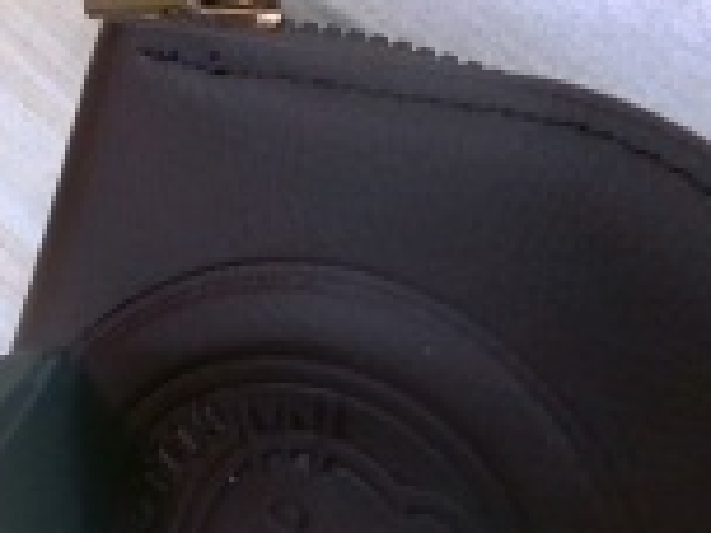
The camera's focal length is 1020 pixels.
The z-distance from the camera to the spot at column 156, row 451 is 0.088 metres.
The spot at column 77, row 338 lies at roughly 0.091 metres from the camera.
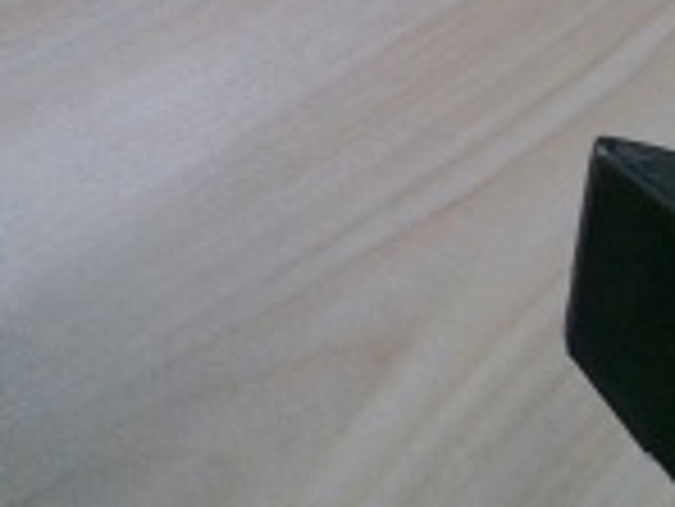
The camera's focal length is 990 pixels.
The z-distance from the camera to the spot at column 531, row 203 is 0.164 metres.
The spot at column 166, row 130 lies at roughly 0.147 metres from the camera.
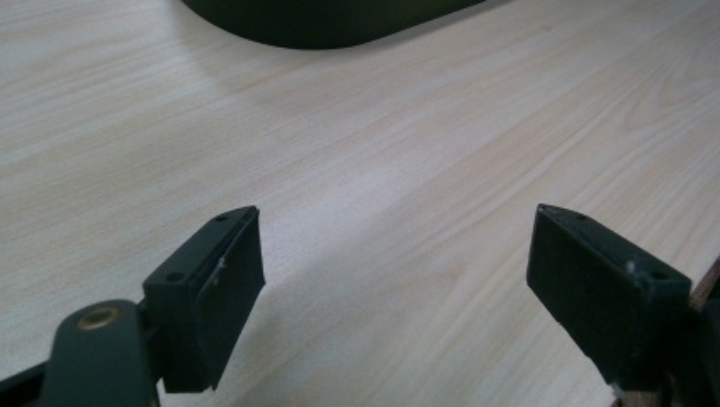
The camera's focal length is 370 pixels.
The z-distance from the camera to the spot at column 56, row 289 is 0.116 metres.
The spot at column 479, row 309 lies at roughly 0.138 metres from the camera.
